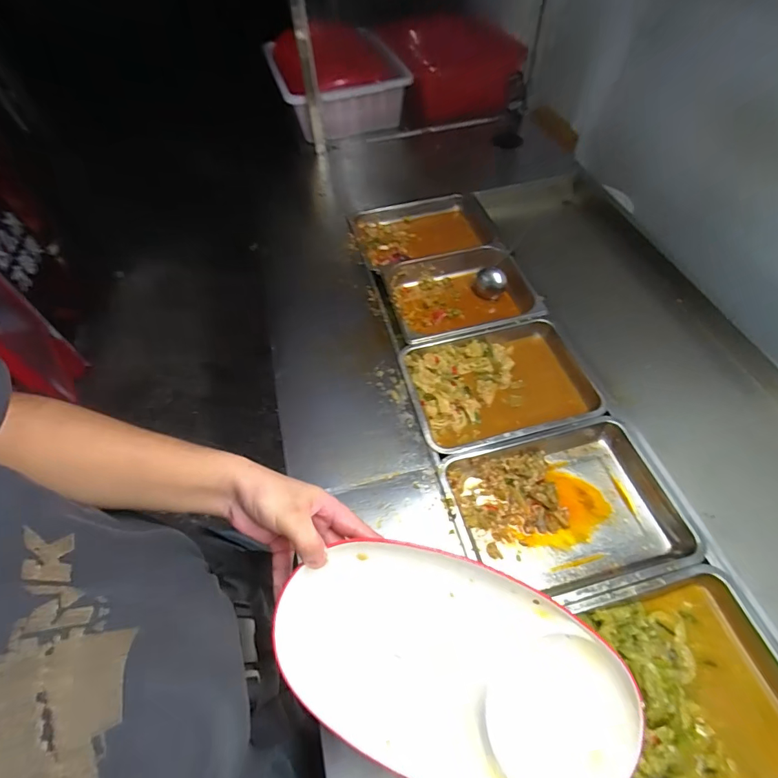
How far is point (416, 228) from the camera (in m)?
1.080
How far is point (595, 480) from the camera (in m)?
0.659
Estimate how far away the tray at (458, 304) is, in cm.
98.7
